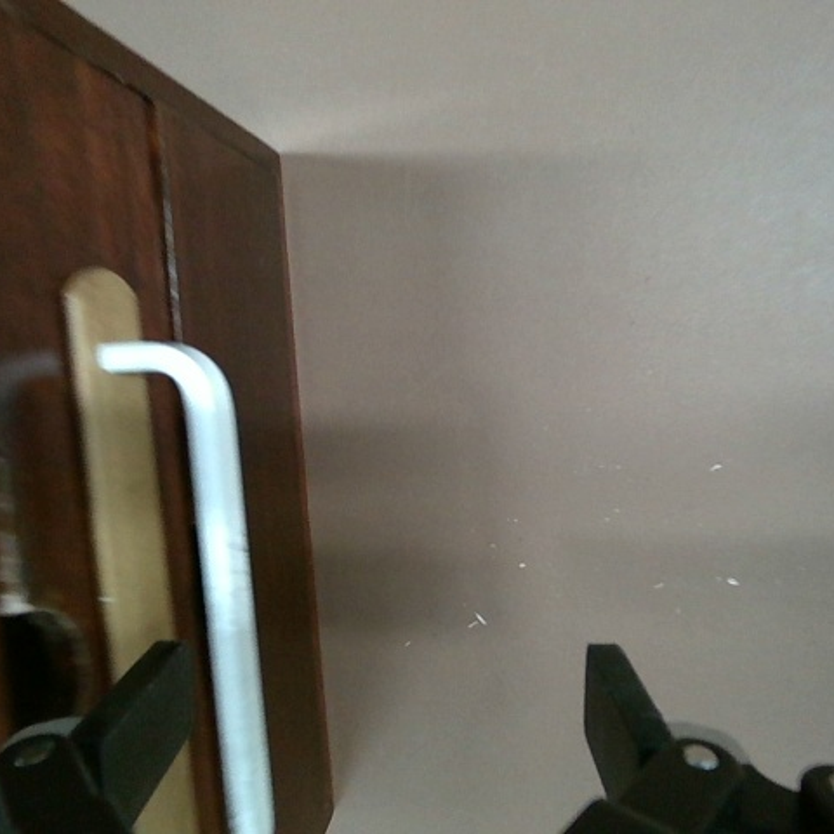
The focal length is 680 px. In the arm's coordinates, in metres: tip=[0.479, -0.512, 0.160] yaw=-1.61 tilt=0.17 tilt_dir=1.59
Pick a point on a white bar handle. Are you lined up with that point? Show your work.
White bar handle: pixel (202, 383)
Going straight down, the gripper lands at: (468, 516)
Error right in the picture ~ -0.052 m
Error up in the picture ~ 0.072 m
Picture right, in the arm's axes = (cos(yaw), sin(yaw)) = (cos(-1.61), sin(-1.61)) = (-0.039, -0.999)
Picture up, in the arm's axes = (-sin(yaw), cos(yaw)) = (0.999, -0.039)
Move = error right * picture right + error up * picture up = -0.052 * (-0.039, -0.999) + 0.072 * (0.999, -0.039) = (0.074, 0.049) m
Goal = tip + move = (0.479, -0.512) + (0.074, 0.049) = (0.553, -0.463) m
Length of the move = sqrt(0.074**2 + 0.049**2) = 0.089 m
Lined up (within 0.02 m)? 0.089 >= 0.02, so no
